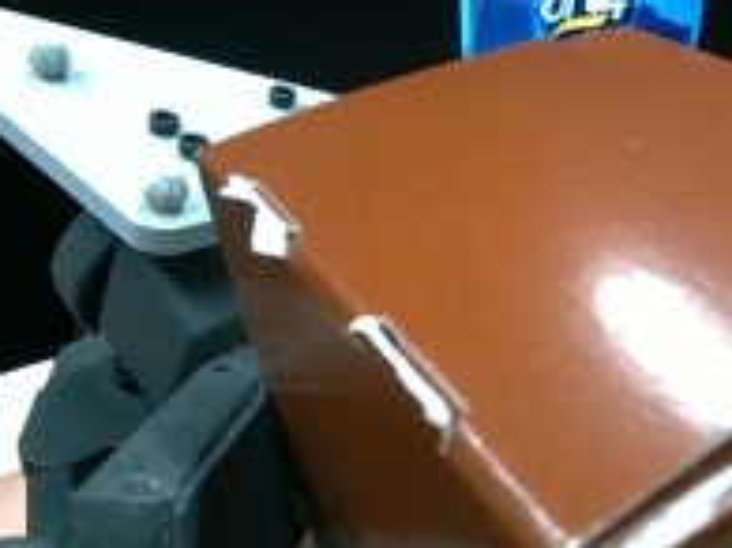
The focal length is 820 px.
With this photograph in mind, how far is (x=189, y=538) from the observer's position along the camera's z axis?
0.07 metres

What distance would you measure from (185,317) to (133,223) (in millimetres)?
23

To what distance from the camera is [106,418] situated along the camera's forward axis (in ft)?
0.53

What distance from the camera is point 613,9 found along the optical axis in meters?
0.37

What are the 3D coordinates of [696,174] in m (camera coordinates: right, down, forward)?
(0.026, -0.008, 0.062)

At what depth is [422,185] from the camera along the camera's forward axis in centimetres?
6.6

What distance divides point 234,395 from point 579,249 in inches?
1.67

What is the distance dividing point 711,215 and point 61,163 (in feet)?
0.36

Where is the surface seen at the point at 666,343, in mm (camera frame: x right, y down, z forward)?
(18, 4, 47)

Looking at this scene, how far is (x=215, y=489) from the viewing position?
7.4 centimetres

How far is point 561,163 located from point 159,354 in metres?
0.10

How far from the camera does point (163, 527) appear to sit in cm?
6.8

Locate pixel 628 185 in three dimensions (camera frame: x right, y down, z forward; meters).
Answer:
(0.021, -0.007, 0.062)

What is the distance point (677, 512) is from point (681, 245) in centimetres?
2.3

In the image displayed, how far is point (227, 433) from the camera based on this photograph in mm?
78

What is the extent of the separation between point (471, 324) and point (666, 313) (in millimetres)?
12

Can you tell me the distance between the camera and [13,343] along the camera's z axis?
1326 mm

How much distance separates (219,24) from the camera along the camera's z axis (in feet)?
3.78
